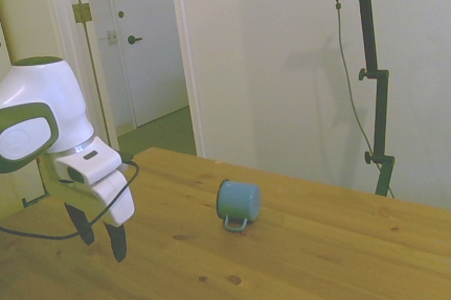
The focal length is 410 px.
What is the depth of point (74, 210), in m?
0.71
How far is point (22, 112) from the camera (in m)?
0.53
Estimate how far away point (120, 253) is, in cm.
68.0
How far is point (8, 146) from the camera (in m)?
0.51
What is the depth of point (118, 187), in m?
0.60
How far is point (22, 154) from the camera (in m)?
0.53
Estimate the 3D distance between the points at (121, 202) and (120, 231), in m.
0.09
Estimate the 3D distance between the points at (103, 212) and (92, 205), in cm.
2.4
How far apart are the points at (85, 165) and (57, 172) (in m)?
0.06
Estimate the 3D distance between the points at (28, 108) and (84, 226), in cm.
28.5
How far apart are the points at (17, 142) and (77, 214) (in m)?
0.24
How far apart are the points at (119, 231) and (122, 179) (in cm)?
10.8
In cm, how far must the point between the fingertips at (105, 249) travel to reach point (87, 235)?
4.3
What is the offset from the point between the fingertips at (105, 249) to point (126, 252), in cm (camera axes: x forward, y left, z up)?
-2.7, -4.2, 0.4
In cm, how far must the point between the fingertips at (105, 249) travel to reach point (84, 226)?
5.5
